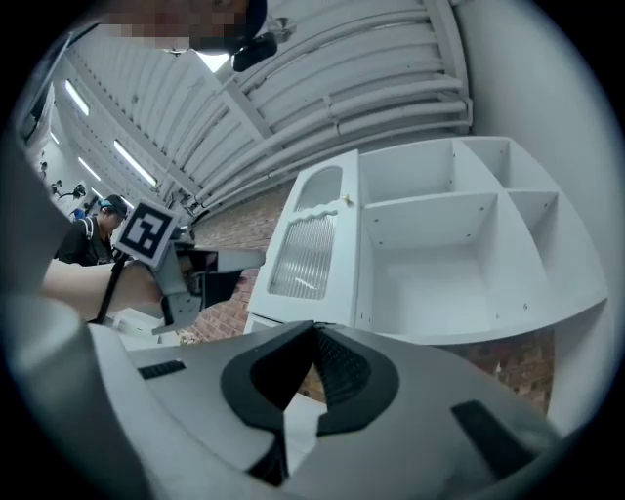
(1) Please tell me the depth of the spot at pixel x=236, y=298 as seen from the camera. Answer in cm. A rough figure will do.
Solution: 92 centimetres
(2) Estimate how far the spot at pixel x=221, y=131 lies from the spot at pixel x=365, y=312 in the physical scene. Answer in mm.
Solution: 2316 millimetres
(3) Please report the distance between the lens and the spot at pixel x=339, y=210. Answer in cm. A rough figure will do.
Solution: 40 centimetres
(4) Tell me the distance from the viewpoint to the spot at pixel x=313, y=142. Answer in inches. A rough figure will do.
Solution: 42 inches
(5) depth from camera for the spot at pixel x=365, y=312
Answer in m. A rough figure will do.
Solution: 0.34 metres
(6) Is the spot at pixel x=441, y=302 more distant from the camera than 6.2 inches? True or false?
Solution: true
